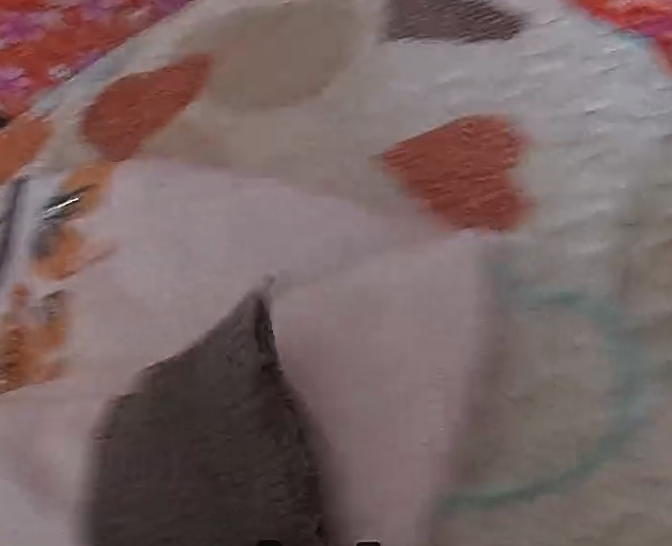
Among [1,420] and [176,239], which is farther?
[176,239]

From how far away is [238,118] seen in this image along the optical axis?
25.9cm

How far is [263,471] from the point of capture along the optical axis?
127 mm

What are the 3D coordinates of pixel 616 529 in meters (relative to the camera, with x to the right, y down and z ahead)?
(0.070, 0.059, 0.122)

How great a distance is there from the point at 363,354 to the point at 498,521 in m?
0.06

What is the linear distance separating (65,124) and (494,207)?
25.9 centimetres

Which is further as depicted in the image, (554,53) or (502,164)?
(554,53)

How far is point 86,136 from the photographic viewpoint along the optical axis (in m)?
0.30

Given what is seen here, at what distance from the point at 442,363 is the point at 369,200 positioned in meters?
0.08

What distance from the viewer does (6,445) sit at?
0.533ft

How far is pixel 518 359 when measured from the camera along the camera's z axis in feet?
0.52

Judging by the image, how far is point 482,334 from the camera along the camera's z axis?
0.541 feet

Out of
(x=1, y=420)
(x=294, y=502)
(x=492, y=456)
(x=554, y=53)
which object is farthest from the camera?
(x=554, y=53)

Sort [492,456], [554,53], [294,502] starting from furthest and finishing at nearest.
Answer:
1. [554,53]
2. [492,456]
3. [294,502]

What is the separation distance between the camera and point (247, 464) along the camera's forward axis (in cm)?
13.0

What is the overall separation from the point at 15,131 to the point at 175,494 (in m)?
0.33

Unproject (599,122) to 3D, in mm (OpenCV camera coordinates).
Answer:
(101, -63, 207)

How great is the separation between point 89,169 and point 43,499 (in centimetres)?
17.8

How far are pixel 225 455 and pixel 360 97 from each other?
0.17 metres

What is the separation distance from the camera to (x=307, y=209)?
20.9 cm

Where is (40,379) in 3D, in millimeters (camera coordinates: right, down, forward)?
(-111, 36, 198)

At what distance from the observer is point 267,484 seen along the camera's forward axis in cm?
12.5
